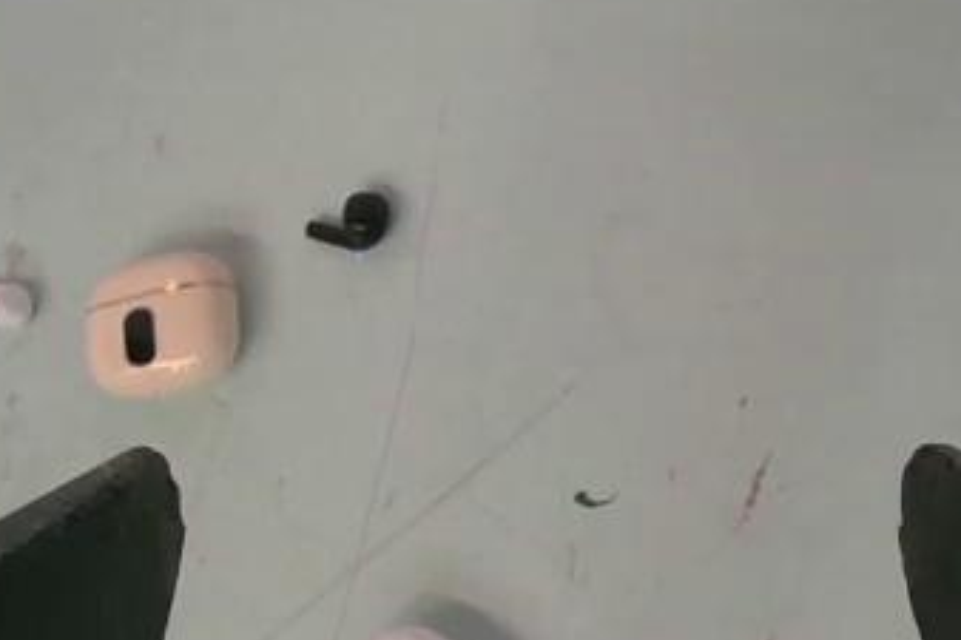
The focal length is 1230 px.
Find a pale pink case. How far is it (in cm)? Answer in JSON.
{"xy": [163, 305], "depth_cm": 38.8}
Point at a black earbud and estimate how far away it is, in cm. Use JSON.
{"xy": [356, 228], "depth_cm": 38.6}
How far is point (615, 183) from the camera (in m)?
0.368
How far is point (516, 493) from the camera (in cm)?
36.0
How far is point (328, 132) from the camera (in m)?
0.408
